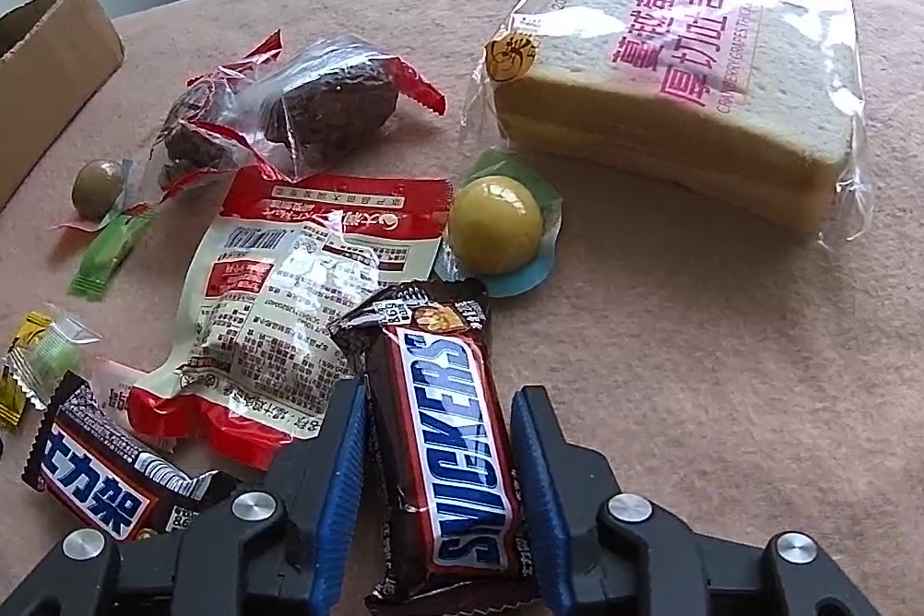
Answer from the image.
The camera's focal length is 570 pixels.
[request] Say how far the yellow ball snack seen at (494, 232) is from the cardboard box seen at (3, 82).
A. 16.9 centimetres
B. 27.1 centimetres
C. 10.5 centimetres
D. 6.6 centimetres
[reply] B.
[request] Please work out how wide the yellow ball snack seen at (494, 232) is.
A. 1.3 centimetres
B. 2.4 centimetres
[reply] B.
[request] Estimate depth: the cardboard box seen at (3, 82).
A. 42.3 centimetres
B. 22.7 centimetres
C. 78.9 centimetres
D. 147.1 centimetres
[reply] B.
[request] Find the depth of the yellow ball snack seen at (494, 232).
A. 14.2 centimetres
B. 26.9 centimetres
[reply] A.
